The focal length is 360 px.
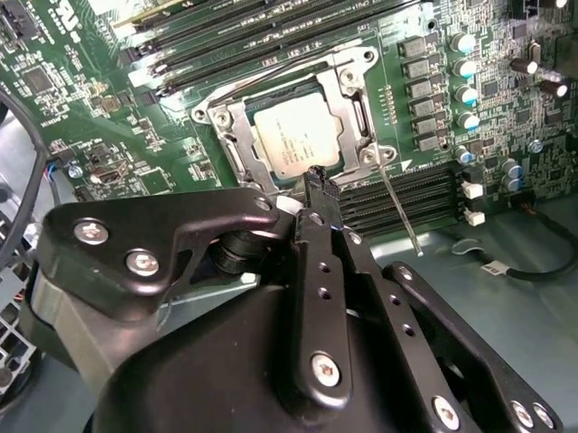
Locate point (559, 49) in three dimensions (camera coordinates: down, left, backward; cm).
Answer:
(-8.3, -13.5, -17.6)

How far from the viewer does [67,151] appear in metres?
0.209

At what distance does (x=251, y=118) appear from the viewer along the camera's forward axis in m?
0.192

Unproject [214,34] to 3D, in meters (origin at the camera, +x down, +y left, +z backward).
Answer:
(-0.088, 0.036, -0.173)

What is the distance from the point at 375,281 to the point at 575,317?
5.11 inches

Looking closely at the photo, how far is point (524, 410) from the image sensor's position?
0.078 metres

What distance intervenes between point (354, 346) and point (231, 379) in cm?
3.2

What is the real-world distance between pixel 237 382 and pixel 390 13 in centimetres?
17.5

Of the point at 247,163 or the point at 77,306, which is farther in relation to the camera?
the point at 247,163

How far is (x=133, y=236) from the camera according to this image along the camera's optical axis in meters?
0.076

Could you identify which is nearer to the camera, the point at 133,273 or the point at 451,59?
the point at 133,273

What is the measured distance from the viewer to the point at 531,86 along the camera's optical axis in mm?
187

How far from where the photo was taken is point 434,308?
4.11 inches

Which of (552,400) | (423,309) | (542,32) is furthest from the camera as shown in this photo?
(542,32)

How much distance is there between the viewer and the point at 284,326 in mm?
75

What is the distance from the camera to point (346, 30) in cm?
17.3

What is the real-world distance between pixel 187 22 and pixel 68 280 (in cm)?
14.6

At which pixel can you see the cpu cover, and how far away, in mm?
(349, 90), 187 mm
